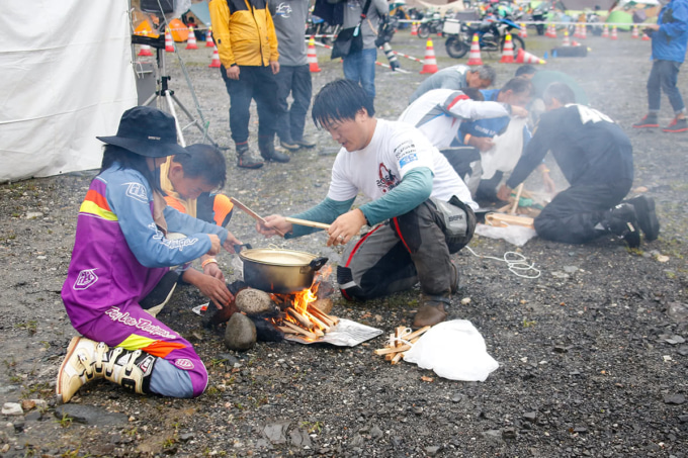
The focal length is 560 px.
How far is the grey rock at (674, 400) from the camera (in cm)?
290.2
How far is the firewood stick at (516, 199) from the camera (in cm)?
598.0
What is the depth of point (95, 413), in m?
2.62
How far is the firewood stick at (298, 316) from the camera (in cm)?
355.6
